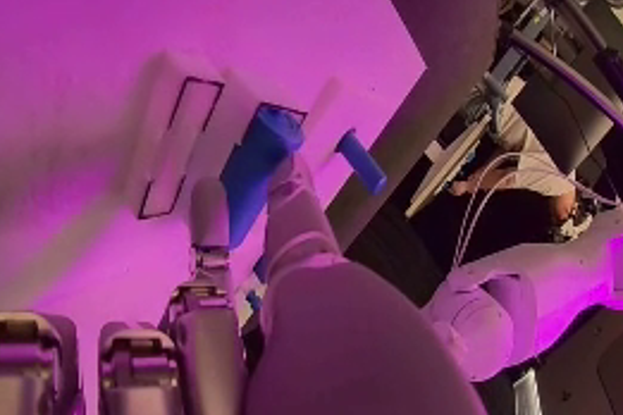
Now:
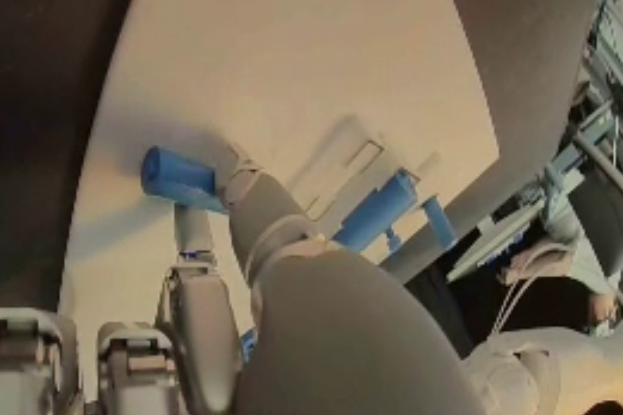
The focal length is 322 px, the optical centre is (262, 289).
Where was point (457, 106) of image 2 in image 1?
[342, 9]
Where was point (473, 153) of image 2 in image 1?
[390, 72]
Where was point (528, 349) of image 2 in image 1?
[495, 276]
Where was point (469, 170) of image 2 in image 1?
[390, 94]
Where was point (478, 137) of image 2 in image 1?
[390, 49]
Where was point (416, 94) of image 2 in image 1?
[264, 2]
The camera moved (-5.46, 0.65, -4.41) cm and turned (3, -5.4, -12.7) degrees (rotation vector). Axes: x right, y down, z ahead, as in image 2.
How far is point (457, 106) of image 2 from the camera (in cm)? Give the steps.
Match in image 1: (342, 9)
Lens distortion: too large to triangulate
Estimated depth ≈ 17.8 cm
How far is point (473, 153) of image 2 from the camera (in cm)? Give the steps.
Match in image 1: (390, 72)
Lens distortion: too large to triangulate
Estimated depth ≈ 25.4 cm
